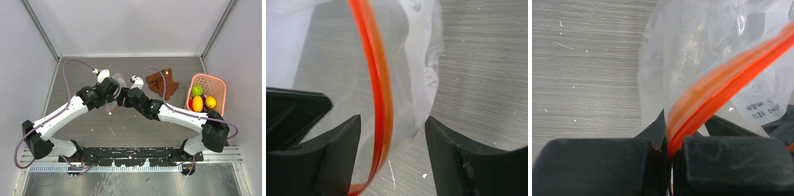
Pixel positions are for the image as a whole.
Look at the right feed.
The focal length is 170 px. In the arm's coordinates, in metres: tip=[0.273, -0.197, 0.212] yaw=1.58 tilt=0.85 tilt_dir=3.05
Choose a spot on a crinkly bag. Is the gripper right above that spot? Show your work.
Crinkly bag: at (708, 32)
Spot straight below the gripper: (659, 95)
Offset right in the picture ~ 0.096 m
Offset up in the picture ~ 0.127 m
Picture right, in the arm's axes = (cos(yaw), sin(yaw)) = (cos(1.58), sin(1.58)) = (-0.009, 1.000)
Picture up, in the arm's axes = (-sin(yaw), cos(yaw)) = (-1.000, -0.009)
Move = offset right * picture right + offset up * picture up = 0.096 * (-0.009, 1.000) + 0.127 * (-1.000, -0.009) = (-0.128, 0.095) m
Goal = tip + move = (0.273, -0.197) + (-0.128, 0.095) = (0.145, -0.102) m
Distance to move = sqrt((-0.128)**2 + 0.095**2) = 0.159 m
Lined up (within 0.02 m)? 0.159 >= 0.02, so no
